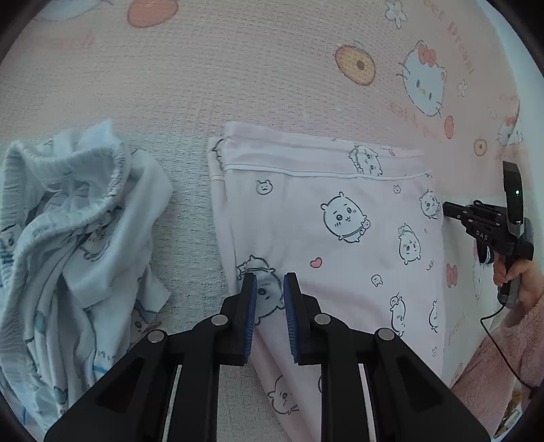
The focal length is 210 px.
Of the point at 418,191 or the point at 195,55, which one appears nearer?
the point at 195,55

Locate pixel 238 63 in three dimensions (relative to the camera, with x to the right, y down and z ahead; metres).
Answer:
(-0.028, -0.158, 0.158)

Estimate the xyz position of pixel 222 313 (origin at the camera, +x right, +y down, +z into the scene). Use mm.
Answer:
(-20, 39, 87)

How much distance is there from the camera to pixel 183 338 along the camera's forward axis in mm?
71

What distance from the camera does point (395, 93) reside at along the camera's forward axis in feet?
0.744

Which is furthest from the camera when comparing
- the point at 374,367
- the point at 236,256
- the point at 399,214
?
the point at 399,214

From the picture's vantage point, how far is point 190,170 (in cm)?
13.6

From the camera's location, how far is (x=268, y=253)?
0.137m

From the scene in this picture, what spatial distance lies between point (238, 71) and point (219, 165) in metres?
0.106

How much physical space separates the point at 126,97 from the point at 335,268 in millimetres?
231

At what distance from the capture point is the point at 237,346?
69 millimetres

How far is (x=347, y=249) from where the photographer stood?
0.156 m

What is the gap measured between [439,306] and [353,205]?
0.184m

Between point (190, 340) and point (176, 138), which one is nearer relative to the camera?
point (190, 340)

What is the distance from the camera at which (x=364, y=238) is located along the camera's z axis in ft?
0.536

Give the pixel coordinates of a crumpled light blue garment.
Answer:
(68, 220)

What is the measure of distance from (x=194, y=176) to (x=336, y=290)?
13.0cm

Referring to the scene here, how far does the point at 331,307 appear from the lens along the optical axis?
0.141 metres
